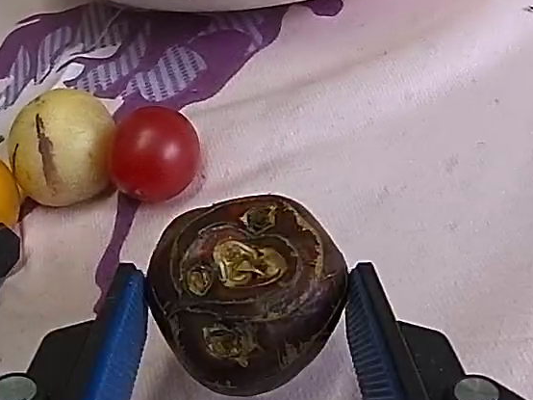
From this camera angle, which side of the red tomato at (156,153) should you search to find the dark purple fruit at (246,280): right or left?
right
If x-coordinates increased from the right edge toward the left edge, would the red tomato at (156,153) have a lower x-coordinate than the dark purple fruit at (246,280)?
no
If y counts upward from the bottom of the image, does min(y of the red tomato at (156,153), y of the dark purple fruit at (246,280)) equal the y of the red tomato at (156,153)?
no
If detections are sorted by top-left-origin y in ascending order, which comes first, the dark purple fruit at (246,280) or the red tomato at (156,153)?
the red tomato
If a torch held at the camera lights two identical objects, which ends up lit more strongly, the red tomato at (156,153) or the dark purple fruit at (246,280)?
the dark purple fruit
